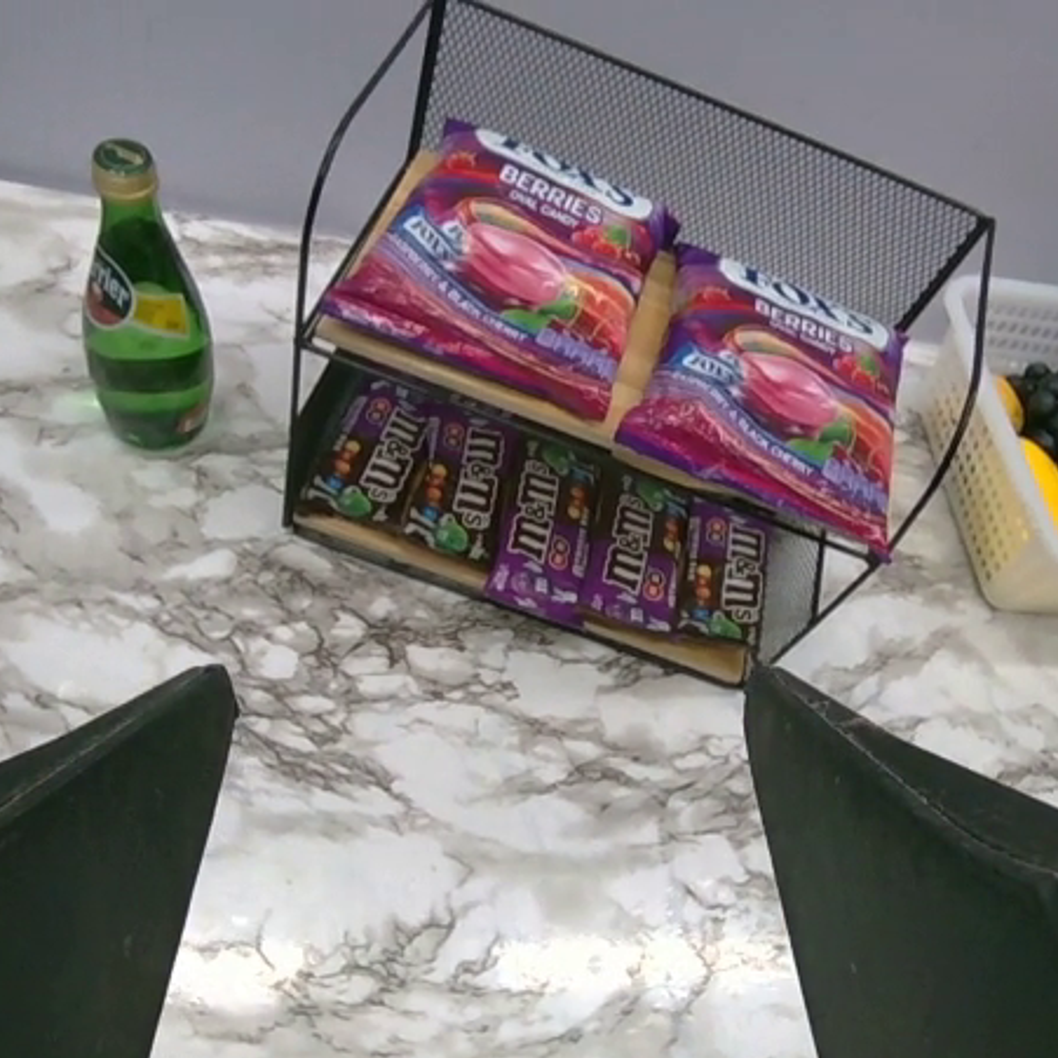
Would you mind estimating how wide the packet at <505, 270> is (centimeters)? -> 11.8 cm
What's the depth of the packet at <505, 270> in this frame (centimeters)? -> 43.0 cm
